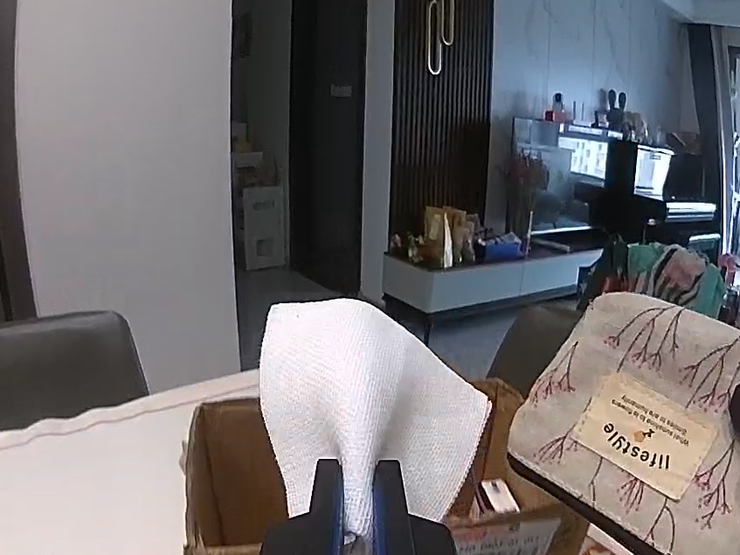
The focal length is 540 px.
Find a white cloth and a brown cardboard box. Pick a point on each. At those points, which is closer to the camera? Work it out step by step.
White cloth: at (350, 391), depth ≈ 14.3 cm
Brown cardboard box: at (233, 477), depth ≈ 38.3 cm
Depths: 14.3 < 38.3
Answer: white cloth
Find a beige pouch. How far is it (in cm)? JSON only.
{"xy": [626, 426], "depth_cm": 15.8}
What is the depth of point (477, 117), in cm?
269.4
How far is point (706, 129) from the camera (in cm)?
366.2
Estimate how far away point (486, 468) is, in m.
0.425
